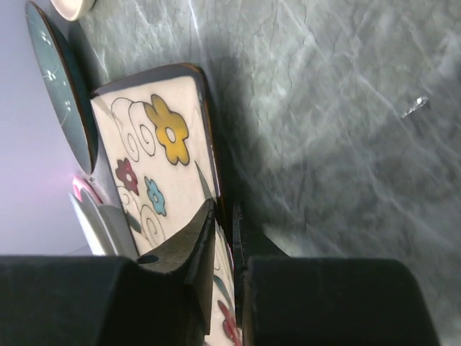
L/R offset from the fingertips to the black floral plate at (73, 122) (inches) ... 9.7 to the left
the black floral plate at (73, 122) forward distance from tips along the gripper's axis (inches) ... 9.8
